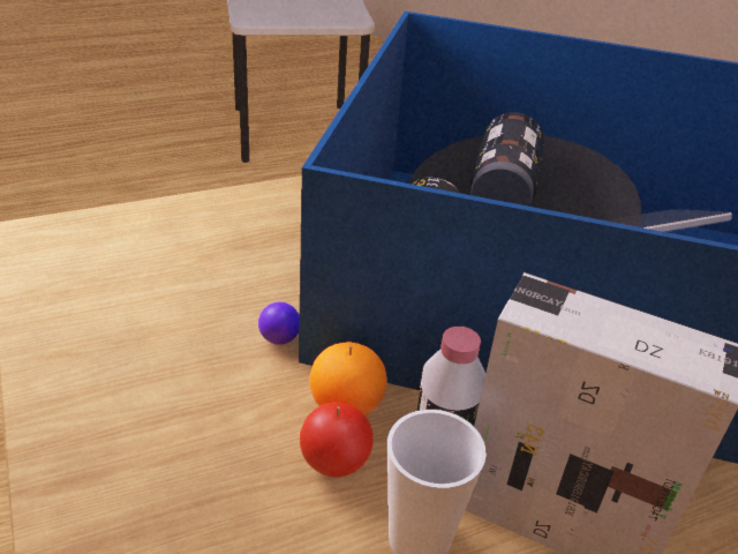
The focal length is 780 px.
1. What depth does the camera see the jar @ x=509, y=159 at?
812 millimeters
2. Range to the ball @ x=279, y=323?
758 millimeters
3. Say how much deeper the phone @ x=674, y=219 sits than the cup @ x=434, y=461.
168 millimeters
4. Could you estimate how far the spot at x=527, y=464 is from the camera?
581 millimeters
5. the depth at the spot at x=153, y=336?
783 millimeters
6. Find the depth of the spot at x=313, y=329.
736 millimeters
